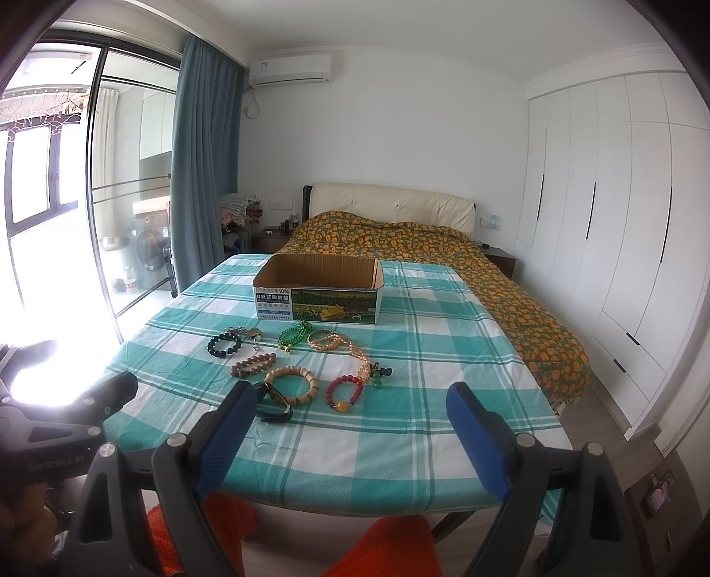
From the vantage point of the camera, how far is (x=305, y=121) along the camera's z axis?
2298 mm

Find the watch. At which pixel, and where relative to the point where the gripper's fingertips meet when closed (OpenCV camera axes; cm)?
(273, 406), offset (-11.6, 11.3, 25.3)

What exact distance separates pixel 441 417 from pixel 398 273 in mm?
623

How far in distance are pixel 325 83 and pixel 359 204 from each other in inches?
55.36

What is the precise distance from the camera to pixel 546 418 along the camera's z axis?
1.134 ft

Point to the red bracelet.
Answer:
(344, 390)

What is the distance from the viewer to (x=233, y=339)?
52.5cm

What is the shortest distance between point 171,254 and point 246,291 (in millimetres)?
1626

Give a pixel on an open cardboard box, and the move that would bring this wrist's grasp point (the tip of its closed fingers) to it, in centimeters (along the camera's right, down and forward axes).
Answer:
(317, 288), offset (-6.8, -7.5, 44.2)

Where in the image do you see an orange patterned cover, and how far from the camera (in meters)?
(444, 248), 2.304 meters

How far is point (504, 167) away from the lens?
2.337 metres

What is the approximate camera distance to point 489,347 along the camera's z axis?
0.540 meters

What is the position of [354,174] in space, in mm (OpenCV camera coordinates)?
(49, -1337, 2531)

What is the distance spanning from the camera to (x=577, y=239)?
163.6 cm

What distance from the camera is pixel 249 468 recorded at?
0.279 meters

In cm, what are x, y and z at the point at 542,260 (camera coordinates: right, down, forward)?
(189.8, -46.1, 217.5)

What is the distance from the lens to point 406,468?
297mm

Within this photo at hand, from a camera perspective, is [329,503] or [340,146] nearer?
[329,503]

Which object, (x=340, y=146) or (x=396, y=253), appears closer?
(x=396, y=253)

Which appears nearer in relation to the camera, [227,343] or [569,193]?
[227,343]

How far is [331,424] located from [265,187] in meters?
2.857
